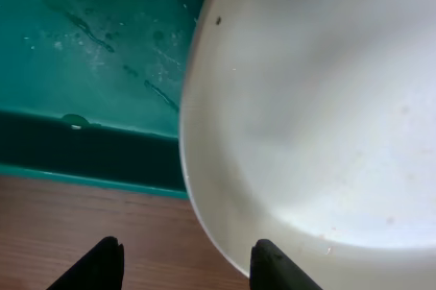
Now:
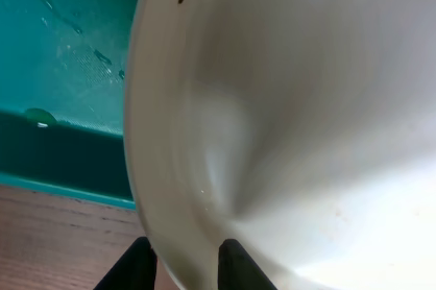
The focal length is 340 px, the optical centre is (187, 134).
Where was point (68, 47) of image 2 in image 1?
[101, 63]
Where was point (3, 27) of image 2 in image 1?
[44, 48]
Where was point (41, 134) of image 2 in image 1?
[74, 134]
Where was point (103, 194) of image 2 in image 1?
[134, 185]
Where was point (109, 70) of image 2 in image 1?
[136, 80]
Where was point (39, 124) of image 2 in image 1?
[73, 126]
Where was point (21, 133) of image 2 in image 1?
[58, 136]
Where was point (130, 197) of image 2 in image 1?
[157, 187]
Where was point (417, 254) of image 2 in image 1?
[398, 220]
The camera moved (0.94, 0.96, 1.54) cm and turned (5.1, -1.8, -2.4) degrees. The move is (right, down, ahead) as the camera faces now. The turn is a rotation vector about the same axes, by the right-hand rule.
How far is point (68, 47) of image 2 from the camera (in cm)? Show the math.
Same point in image 1: (101, 63)
Lens distortion: small
Without the rotation = (101, 63) rotated by (-5.1, 1.8, 2.4) degrees = (116, 91)
Shift in x = 116 − 68 = 48 px
Pixels from centre = 116 − 187 = -71 px
Depth = (focal length × move right − pixels from centre × move ahead) / shift = (340 × 0.94 − (-71) × 1.54) / 48 = (319.6 − (-109.34)) / 48 = 428.94 / 48 = 8.9 cm
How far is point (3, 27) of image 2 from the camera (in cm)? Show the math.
Same point in image 1: (44, 48)
Lens distortion: small
Without the rotation = (44, 48) rotated by (-5.1, 1.8, 2.4) degrees = (62, 75)
Shift in x = 62 − 3 = 59 px
Pixels from centre = 62 − 187 = -125 px
Depth = (focal length × move right − pixels from centre × move ahead) / shift = (340 × 0.94 − (-125) × 1.54) / 59 = (319.6 − (-192.5)) / 59 = 512.1 / 59 = 8.7 cm
